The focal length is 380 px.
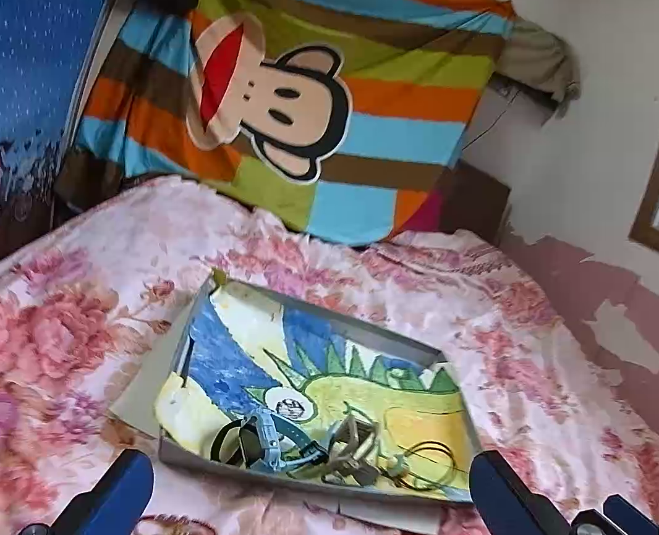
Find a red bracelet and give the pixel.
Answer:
(194, 529)

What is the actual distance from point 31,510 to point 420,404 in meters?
0.444

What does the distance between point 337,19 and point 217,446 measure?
1685 mm

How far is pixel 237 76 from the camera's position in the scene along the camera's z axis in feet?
4.442

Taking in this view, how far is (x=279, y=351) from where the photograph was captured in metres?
0.439

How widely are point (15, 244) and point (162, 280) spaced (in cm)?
87.3

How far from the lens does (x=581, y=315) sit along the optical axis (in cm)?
123.2

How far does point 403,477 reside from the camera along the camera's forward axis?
341mm

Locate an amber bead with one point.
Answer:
[399,464]

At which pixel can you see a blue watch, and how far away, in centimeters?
(269, 440), 27.7 centimeters

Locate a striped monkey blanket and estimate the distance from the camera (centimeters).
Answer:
(293,101), 146.0 centimeters

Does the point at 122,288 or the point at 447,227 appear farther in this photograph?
the point at 447,227

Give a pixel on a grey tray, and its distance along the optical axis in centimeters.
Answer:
(318, 311), 49.6 centimeters

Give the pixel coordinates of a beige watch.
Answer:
(352, 446)

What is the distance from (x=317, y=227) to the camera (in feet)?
4.101

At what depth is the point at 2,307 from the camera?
1.011ft

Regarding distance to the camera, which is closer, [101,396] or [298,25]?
[101,396]

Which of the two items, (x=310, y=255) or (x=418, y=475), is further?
(x=310, y=255)

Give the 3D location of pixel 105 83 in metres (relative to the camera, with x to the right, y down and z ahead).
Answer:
(-0.787, -0.725, 1.106)

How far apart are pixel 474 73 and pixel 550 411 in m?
1.513

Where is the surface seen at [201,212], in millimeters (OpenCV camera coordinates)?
(-239, -112, 695)

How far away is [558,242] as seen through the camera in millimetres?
1504

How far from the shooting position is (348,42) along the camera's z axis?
1.454 meters
